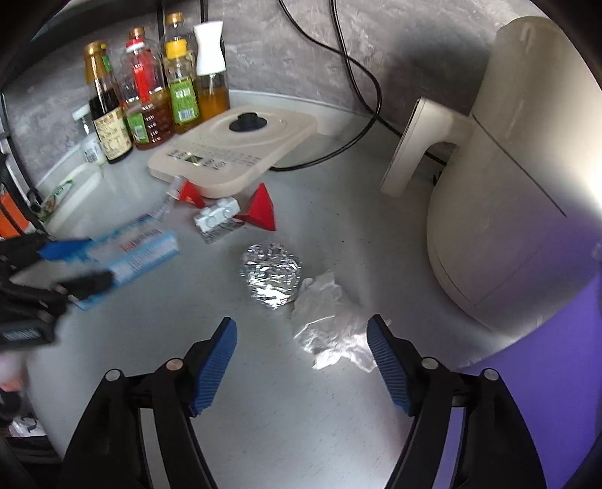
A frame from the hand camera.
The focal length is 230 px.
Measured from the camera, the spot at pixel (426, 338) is 16.1cm away.
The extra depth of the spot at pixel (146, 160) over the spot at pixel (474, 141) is 16.8cm.
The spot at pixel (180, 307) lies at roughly 16.6cm from the camera.
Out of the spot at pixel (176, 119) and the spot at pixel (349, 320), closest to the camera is the spot at pixel (349, 320).
